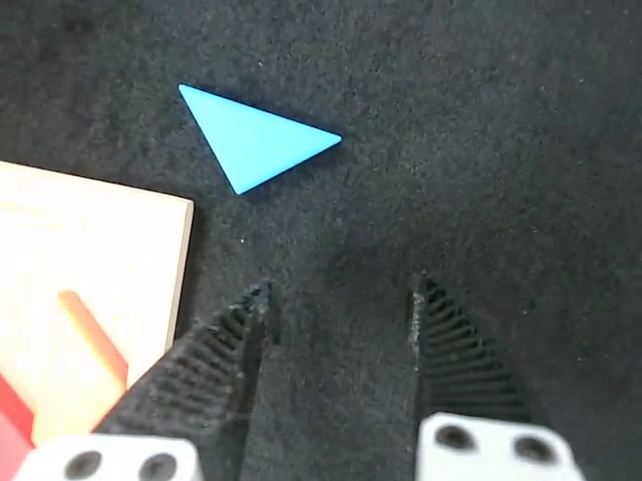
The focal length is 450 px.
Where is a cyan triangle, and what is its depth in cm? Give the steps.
Position in the image: (256, 140)
Opposite edges: (234, 192), (261, 109)
Size in the image = √((261 - 234)² + (192 - 109)²) = 87 px
True size ≈ 2.5 cm
Depth = focal length · true size / size in the image = 450 · 2.5 / 87 = 12.9 cm
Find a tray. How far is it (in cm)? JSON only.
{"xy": [100, 241], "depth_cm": 13.9}
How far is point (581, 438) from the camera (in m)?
0.154
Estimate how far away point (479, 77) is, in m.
0.137
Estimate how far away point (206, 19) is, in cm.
13.3
